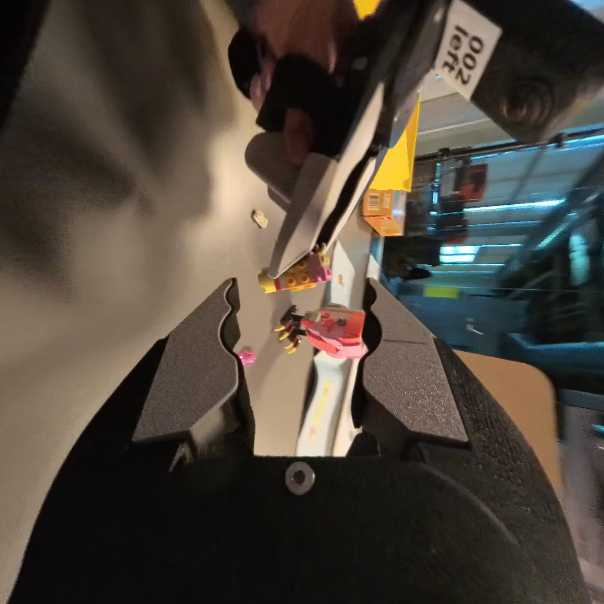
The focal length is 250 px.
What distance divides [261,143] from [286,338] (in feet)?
0.646

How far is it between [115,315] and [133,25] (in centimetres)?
14.6

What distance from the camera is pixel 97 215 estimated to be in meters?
0.119

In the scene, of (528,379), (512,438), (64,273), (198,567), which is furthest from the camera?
(528,379)

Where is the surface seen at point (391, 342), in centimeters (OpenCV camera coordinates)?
(3.1, 1.4, 8.9)

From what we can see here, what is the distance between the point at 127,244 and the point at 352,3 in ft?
0.559

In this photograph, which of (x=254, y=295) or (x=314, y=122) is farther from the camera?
(x=254, y=295)

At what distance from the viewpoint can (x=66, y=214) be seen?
109 mm

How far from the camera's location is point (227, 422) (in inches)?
2.77

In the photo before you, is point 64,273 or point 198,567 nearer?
point 198,567

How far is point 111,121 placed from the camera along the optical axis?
0.122m

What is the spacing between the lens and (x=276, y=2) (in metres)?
0.120

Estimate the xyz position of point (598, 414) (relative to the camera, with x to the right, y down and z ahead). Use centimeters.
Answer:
(314.9, 119.1, 269.1)

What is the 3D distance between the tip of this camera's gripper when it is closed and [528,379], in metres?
0.606

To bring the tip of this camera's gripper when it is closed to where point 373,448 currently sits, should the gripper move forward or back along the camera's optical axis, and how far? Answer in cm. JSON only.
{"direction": "back", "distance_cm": 9.5}

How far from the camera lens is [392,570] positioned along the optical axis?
0.039 metres

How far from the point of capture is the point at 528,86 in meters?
0.123

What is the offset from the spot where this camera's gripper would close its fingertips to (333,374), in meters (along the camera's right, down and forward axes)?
(0.053, 0.134, 0.269)

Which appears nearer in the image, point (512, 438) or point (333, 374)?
point (512, 438)

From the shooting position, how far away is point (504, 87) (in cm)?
13.2

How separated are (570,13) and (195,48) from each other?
192mm

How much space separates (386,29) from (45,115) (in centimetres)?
14.1

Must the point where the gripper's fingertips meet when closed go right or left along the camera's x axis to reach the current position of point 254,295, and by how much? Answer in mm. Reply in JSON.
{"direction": "left", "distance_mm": 43}

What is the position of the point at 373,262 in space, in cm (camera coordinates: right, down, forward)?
(18.8, -10.3, 66.8)

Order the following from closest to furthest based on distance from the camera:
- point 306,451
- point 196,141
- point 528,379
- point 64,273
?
point 64,273
point 196,141
point 306,451
point 528,379

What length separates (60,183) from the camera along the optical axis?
0.349 ft

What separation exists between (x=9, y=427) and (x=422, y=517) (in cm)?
14.5
